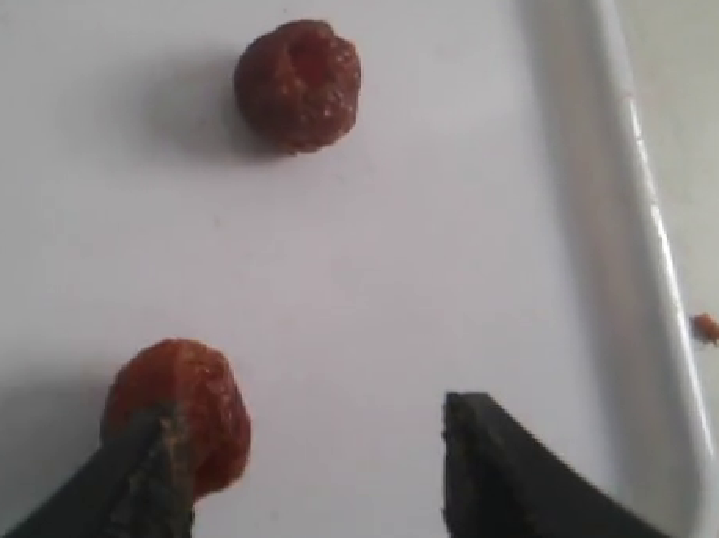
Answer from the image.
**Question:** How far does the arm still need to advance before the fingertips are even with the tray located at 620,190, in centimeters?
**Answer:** 7.5cm.

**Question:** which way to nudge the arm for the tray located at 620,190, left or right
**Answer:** Right.

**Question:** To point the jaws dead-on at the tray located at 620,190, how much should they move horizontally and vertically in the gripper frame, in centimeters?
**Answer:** Right by 7.3cm, up by 2.0cm.

